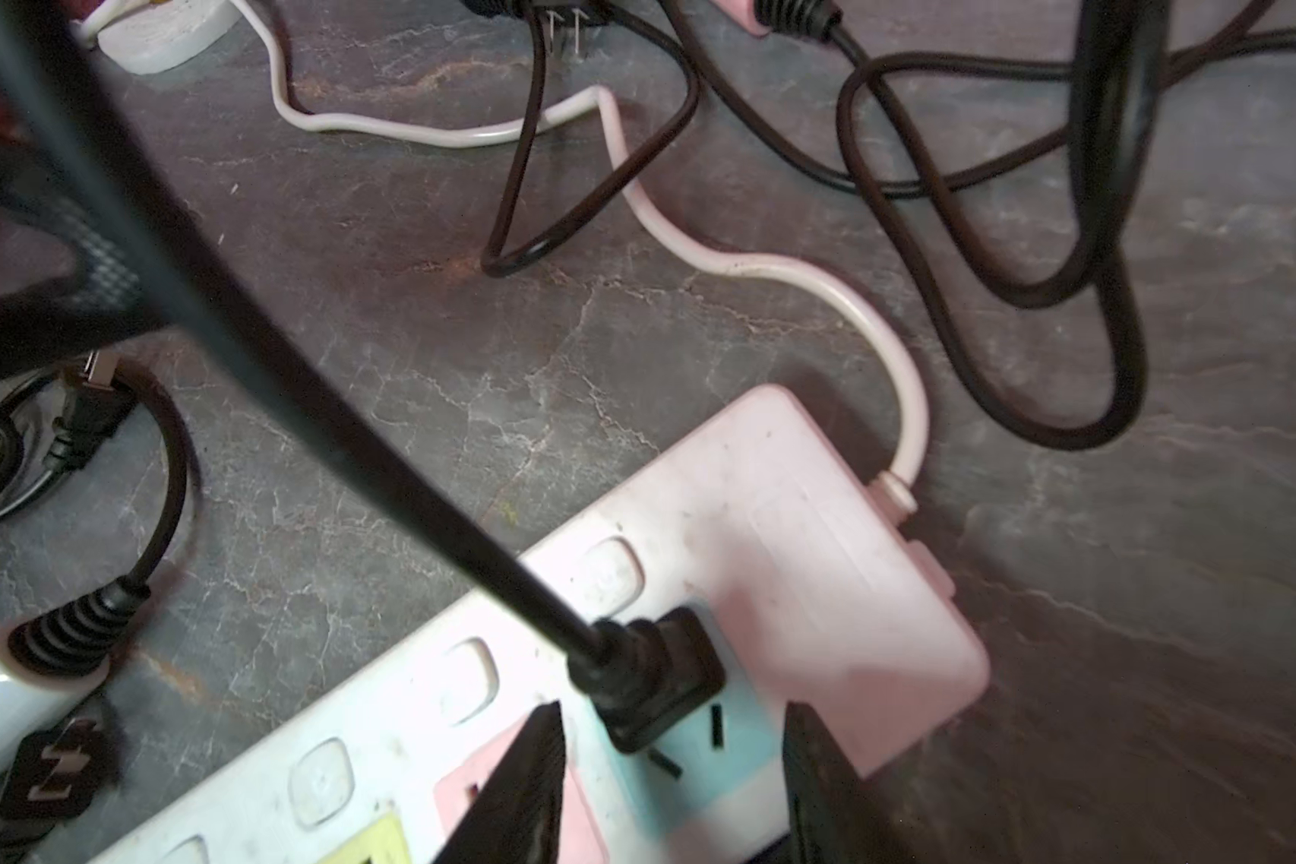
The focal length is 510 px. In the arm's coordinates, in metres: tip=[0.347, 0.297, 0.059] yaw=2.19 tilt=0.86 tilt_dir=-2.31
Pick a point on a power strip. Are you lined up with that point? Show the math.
Power strip: at (806, 505)
Spot straight below the gripper: (693, 730)
Gap right in the picture: about 0.027 m
Gap up in the picture: about 0.043 m
Picture right, in the arm's axes = (cos(yaw), sin(yaw)) = (cos(2.19), sin(2.19)) = (-0.580, 0.814)
Picture up, in the arm's axes = (-sin(yaw), cos(yaw)) = (-0.814, -0.580)
Move = gap right * picture right + gap up * picture up = 0.027 * (-0.580, 0.814) + 0.043 * (-0.814, -0.580) = (-0.051, -0.003) m
Goal = tip + move = (0.347, 0.297) + (-0.051, -0.003) = (0.296, 0.294) m
Distance to move = sqrt((-0.051)^2 + (-0.003)^2) = 0.051 m
Lined up (within 0.02 m)? 0.051 >= 0.02, so no
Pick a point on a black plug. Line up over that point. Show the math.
Black plug: at (649, 678)
Spot straight below the gripper: (693, 730)
Gap right in the picture: about -0.002 m
Gap up in the picture: about 0.010 m
Picture right, in the arm's axes = (cos(yaw), sin(yaw)) = (cos(2.19), sin(2.19)) = (-0.580, 0.814)
Picture up, in the arm's axes = (-sin(yaw), cos(yaw)) = (-0.814, -0.580)
Move = gap right * picture right + gap up * picture up = -0.002 * (-0.580, 0.814) + 0.010 * (-0.814, -0.580) = (-0.007, -0.007) m
Goal = tip + move = (0.347, 0.297) + (-0.007, -0.007) = (0.340, 0.290) m
Distance to move = sqrt((-0.007)^2 + (-0.007)^2) = 0.010 m
Lined up before the move (within 0.02 m)? 0.010 < 0.02, so yes
